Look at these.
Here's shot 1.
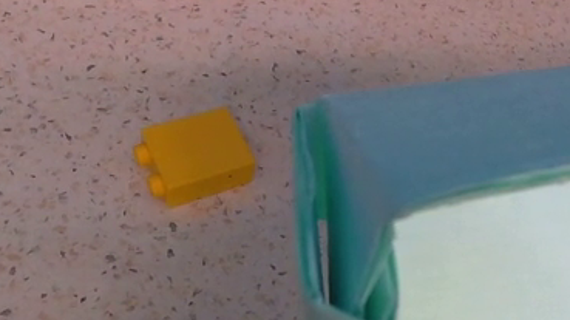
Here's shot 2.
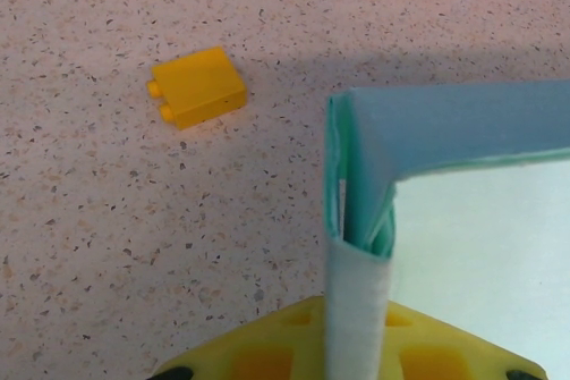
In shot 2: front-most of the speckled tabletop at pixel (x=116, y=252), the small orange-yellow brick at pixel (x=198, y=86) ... the speckled tabletop
